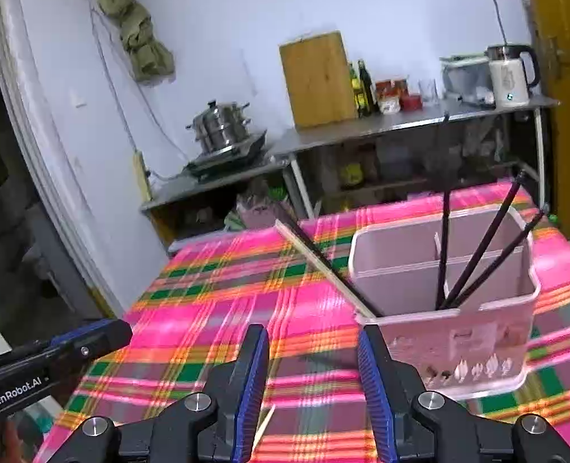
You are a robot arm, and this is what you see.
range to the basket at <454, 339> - 0.24 metres.
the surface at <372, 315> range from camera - 0.26 metres.
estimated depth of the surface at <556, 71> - 0.97 metres.
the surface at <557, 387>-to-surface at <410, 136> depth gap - 1.31 metres.
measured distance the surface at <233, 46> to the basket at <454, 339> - 1.75 metres.
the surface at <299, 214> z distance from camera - 1.44 metres.
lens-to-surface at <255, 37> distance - 1.56 metres.
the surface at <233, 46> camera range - 1.59 metres.
